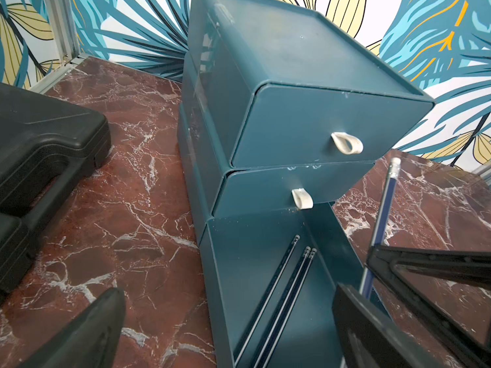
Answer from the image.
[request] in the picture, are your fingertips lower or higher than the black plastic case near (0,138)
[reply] Lower.
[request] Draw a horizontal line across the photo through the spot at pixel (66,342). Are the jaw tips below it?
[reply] No.
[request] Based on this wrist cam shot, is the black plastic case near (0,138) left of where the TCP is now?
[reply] Yes.
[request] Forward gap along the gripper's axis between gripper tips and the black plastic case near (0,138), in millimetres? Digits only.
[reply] 168
